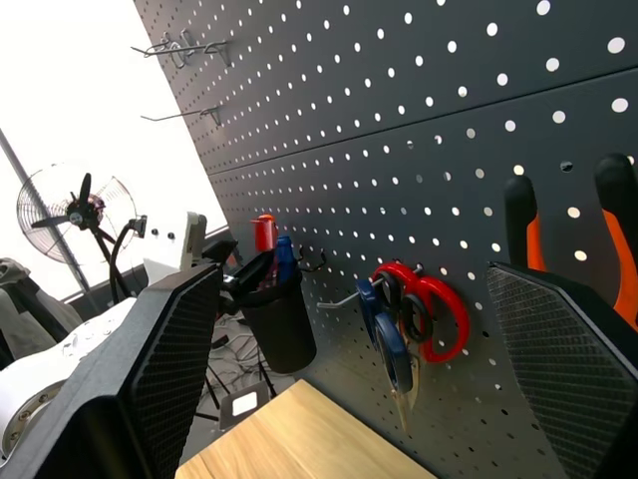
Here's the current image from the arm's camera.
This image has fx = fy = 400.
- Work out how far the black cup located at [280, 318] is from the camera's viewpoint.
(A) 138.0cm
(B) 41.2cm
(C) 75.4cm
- B
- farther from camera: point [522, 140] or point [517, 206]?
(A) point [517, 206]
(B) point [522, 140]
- B
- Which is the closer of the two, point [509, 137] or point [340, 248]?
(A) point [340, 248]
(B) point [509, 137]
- B
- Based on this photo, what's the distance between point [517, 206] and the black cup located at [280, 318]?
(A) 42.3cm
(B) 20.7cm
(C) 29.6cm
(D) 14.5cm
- C
